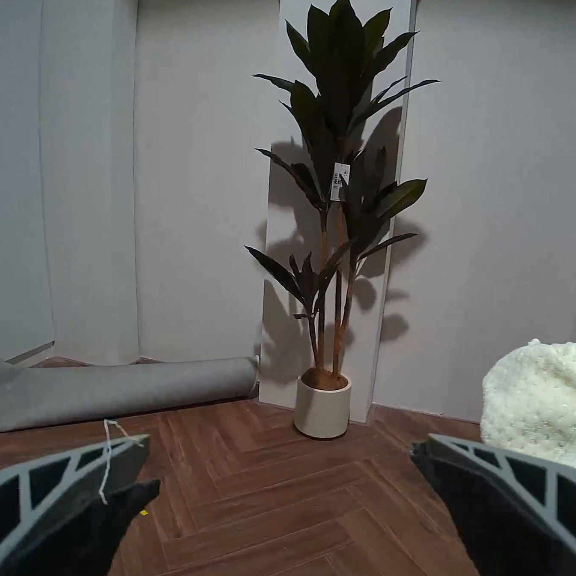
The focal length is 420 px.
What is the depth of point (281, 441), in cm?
160.7
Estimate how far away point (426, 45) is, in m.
1.513
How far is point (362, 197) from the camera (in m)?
1.474
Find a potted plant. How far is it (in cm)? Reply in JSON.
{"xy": [344, 51], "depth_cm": 116.2}
